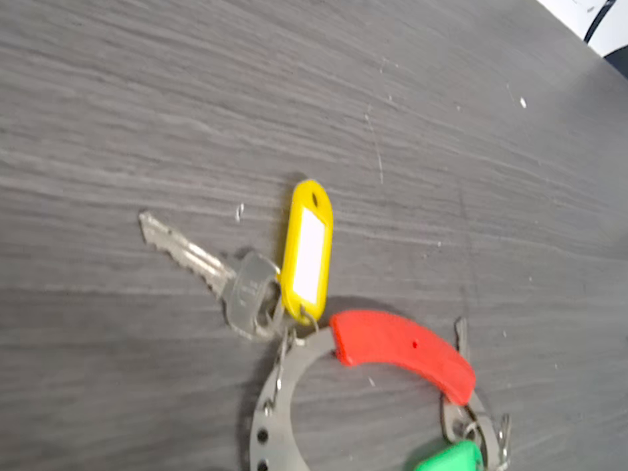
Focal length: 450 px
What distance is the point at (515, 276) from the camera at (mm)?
268 mm.
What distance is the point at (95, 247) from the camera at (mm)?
108 mm.
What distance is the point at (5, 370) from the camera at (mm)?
86 mm.
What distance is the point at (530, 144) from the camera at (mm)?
334 mm.
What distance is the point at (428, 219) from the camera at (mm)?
222 mm.
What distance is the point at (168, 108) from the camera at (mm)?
137 mm.
